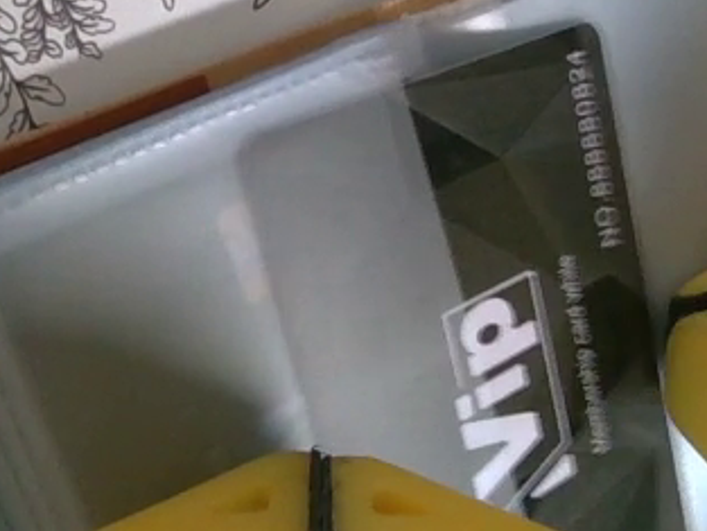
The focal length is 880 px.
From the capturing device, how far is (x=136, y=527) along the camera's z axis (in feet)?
0.248

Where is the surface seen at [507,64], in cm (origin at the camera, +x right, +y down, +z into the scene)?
(1.9, -2.5, 10.9)

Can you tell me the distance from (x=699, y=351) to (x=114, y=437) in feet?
0.243

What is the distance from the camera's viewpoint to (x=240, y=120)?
0.301 feet

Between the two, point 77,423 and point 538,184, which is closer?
point 77,423

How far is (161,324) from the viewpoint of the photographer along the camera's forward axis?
0.297 feet

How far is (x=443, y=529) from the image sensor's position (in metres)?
0.076

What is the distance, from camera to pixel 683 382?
121mm

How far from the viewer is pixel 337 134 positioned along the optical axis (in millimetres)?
97

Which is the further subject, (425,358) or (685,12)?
(685,12)

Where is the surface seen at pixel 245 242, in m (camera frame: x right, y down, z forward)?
(-0.012, -0.003, 0.094)

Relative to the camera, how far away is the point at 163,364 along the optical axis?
91 millimetres

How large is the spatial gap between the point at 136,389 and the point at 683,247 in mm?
82

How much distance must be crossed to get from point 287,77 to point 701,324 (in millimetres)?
63

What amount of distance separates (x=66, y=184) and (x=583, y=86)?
2.69 inches

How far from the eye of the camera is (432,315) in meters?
0.107

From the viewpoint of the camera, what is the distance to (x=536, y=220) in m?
0.113

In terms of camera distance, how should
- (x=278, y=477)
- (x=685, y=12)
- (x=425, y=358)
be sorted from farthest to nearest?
(x=685, y=12) > (x=425, y=358) > (x=278, y=477)

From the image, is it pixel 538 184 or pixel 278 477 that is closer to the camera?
pixel 278 477

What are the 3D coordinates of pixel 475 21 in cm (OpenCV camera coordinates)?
(1.5, -3.0, 10.7)

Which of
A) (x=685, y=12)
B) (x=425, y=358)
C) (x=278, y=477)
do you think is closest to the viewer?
(x=278, y=477)

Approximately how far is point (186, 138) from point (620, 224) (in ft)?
0.207
